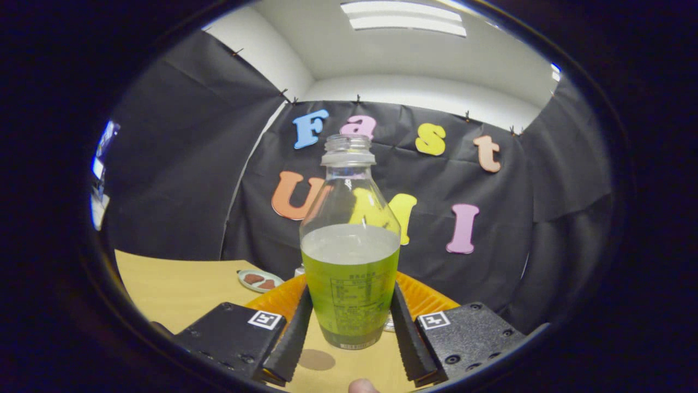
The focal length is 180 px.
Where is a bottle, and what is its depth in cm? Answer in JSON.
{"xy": [350, 225], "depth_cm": 9.2}
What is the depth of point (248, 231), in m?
0.902
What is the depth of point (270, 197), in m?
0.948
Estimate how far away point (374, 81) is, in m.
1.269
